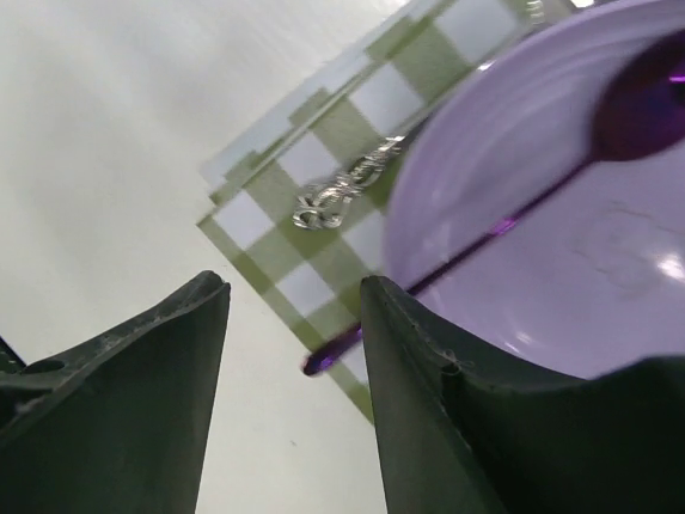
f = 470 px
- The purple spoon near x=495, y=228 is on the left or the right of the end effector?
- Right, I think.
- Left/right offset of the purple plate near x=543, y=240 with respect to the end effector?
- It comes to 0.111 meters right.
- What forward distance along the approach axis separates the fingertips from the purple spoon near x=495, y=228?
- Around 0.052 meters to go.
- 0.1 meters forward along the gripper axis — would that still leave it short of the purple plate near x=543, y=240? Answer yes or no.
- no
